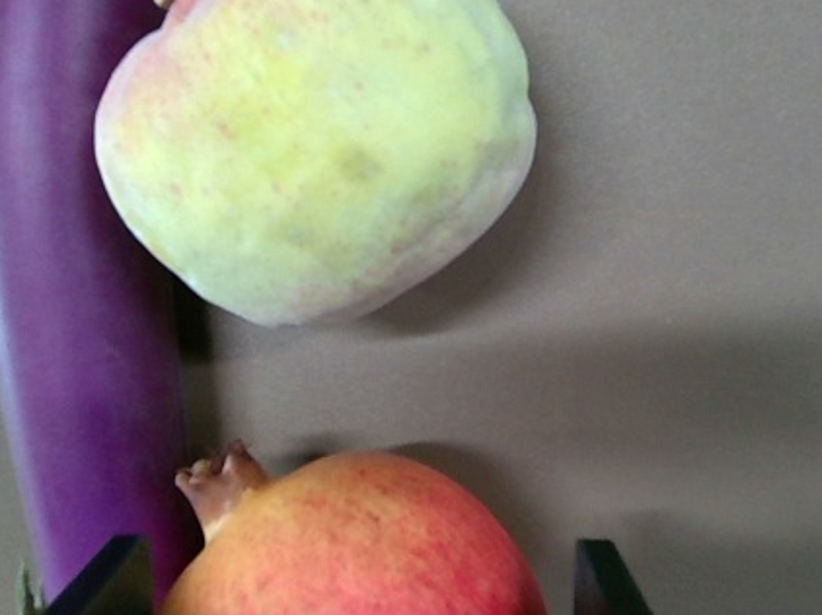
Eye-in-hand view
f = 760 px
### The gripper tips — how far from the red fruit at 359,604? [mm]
About 46mm.

